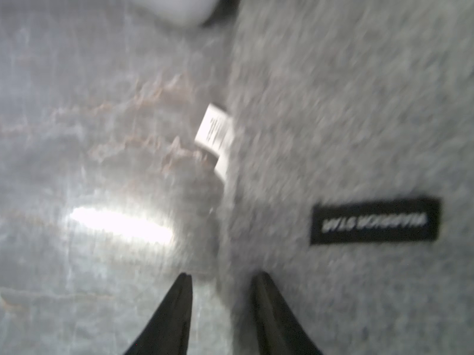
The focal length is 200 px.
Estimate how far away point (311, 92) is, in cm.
8.6
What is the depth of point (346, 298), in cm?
9.0
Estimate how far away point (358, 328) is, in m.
0.090
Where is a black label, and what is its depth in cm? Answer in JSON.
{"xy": [402, 219], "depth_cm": 8.4}
